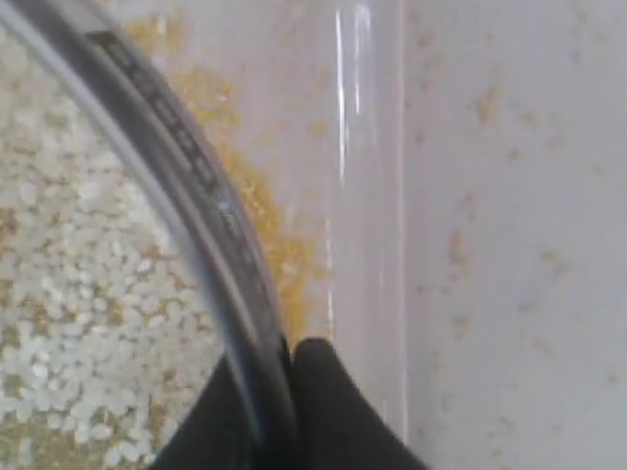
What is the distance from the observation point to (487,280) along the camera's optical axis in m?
0.18

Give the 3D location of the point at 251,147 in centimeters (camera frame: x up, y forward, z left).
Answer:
(2.1, 17.1, 1.5)

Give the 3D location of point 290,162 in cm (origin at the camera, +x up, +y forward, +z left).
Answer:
(1.8, 17.2, 0.6)

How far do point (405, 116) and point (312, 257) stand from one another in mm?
41

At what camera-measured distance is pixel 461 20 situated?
0.16 m

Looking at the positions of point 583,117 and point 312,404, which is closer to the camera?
point 312,404

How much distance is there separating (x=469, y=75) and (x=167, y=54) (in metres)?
0.07

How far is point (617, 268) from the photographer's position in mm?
172

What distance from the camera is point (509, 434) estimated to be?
0.615ft

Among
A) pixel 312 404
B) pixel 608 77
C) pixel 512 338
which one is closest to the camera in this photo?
pixel 312 404

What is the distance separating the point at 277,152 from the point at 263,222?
0.02 m

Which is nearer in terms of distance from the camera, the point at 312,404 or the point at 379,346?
the point at 312,404

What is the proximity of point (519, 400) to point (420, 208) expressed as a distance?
55 millimetres

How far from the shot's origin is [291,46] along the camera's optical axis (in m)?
0.17

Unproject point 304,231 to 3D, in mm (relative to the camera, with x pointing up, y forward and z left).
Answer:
(1, 174, 2)

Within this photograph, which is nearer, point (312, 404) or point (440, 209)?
point (312, 404)

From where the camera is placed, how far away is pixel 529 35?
0.16 metres

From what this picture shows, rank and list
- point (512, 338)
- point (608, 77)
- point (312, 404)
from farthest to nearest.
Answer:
point (512, 338) > point (608, 77) > point (312, 404)

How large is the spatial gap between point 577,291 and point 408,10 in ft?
0.25

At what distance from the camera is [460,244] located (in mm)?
175

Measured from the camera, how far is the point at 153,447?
0.15m

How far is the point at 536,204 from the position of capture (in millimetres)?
170

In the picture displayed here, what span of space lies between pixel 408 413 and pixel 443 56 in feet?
0.30
